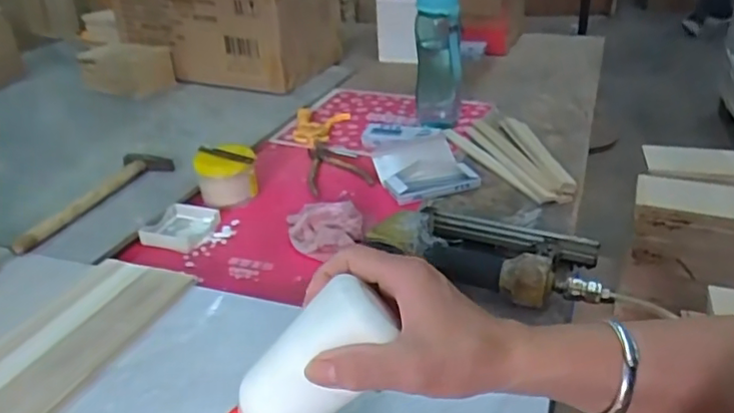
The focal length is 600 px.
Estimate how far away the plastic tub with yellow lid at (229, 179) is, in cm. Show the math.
Opposite edges: (196, 174), (256, 174)
Real span across the line of sight ≈ 8.4 cm
Apparent span = 256 - 196 = 60 px
Distance from the camera = focal length * real span / apparent span = 600 * 8.4 / 60 = 84.0 cm
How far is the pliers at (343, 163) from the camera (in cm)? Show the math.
Opposite edges: (307, 181), (375, 181)
Real span across the line of sight ≈ 10.4 cm
Apparent span = 375 - 307 = 68 px
Distance from the camera = focal length * real span / apparent span = 600 * 10.4 / 68 = 91.8 cm
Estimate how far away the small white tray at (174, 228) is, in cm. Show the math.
Opposite edges: (140, 227), (209, 239)
Real span across the line of sight ≈ 8.9 cm
Apparent span = sqrt((209 - 140)^2 + (239 - 227)^2) = 70 px
Distance from the camera = focal length * real span / apparent span = 600 * 8.9 / 70 = 76.3 cm
